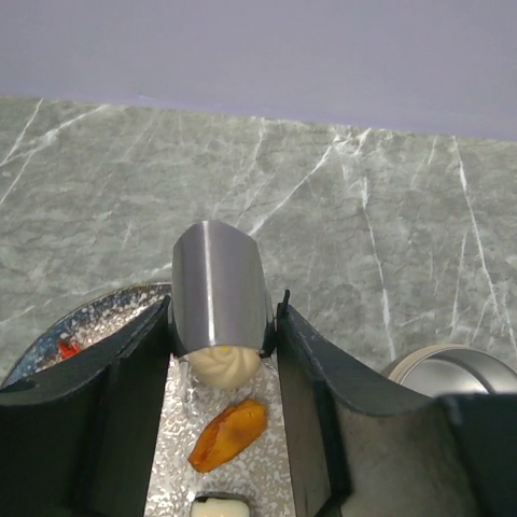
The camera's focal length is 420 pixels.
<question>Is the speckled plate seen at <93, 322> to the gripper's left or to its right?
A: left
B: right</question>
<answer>A: left</answer>
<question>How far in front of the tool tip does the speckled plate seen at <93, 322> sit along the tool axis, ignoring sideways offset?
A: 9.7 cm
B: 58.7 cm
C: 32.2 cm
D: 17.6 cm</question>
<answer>A: 9.7 cm</answer>
